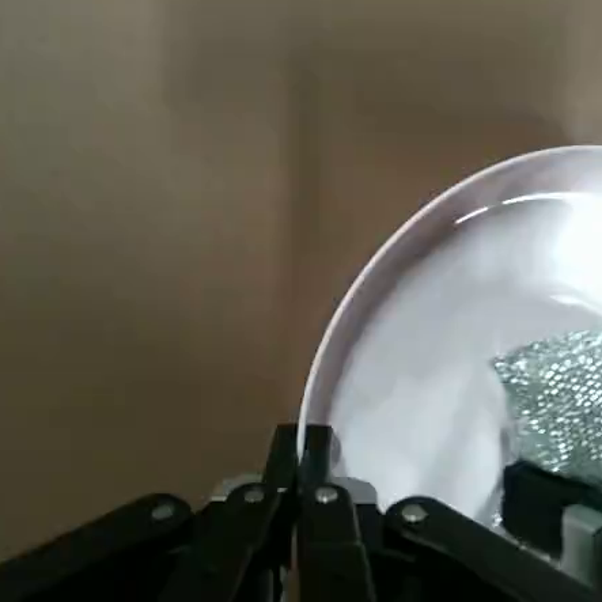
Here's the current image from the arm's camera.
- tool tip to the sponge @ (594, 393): 98 millimetres.
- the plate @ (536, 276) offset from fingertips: 73 millimetres right; 51 millimetres up; 22 millimetres forward.
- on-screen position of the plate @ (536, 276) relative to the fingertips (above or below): Above.
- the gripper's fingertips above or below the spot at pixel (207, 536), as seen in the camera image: Above.
